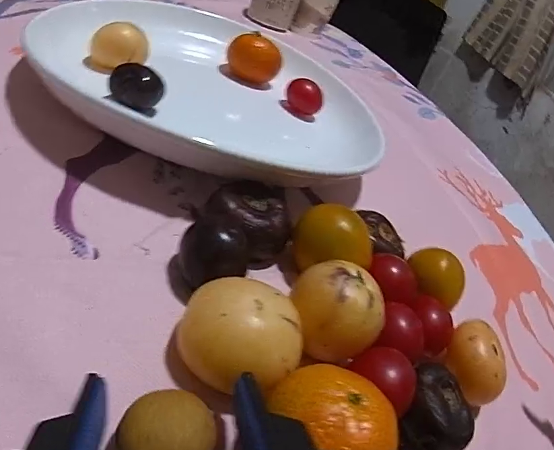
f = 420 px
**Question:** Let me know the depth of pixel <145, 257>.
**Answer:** 16.5 centimeters

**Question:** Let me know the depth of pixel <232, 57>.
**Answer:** 31.6 centimeters

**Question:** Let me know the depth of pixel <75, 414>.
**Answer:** 8.2 centimeters

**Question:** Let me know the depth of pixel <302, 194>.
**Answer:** 25.3 centimeters

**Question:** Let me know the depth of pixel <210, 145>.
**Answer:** 17.5 centimeters

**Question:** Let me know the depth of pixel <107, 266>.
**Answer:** 15.3 centimeters

